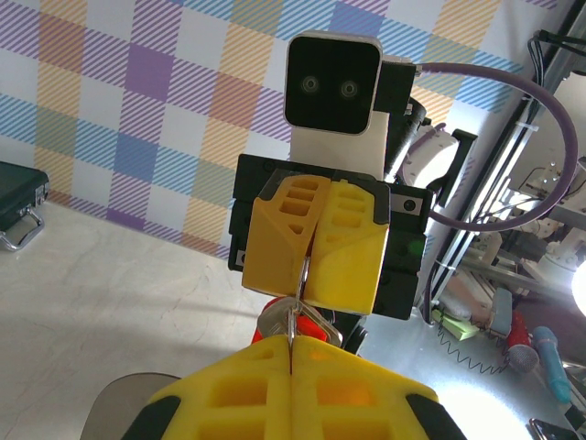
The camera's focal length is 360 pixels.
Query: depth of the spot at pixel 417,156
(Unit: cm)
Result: 42 cm
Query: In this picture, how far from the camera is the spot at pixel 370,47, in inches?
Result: 6 in
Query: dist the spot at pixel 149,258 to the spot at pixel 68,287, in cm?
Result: 15 cm
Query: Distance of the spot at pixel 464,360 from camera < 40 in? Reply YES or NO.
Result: YES
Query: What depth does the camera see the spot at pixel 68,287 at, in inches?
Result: 21 in
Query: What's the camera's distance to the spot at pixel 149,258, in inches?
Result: 26 in
